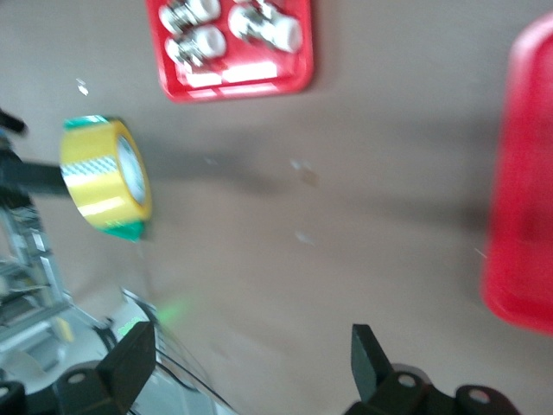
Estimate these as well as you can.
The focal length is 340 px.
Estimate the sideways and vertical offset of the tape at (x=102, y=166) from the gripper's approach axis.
Left by 19.4 cm, up by 8.3 cm
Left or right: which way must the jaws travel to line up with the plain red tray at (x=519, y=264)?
Right
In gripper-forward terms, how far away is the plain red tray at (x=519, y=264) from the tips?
Approximately 22.7 cm
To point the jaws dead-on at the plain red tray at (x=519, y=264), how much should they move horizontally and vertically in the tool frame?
Right by 30.1 cm, down by 3.3 cm
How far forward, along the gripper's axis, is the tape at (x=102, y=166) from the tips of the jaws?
Approximately 23.9 cm
